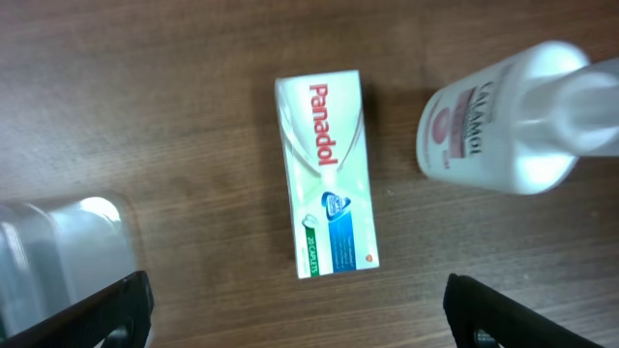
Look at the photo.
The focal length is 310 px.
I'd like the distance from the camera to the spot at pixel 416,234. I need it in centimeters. It's 22.1 cm away.
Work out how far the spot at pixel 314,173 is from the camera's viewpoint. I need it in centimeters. 18.8 cm from the camera.
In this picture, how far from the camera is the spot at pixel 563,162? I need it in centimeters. That's 12.1 cm.
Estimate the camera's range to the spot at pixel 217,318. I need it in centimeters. That's 21.5 cm.
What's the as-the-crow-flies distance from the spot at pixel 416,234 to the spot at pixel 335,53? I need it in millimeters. Best guess: 138 mm.
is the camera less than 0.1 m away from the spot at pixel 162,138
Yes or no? No
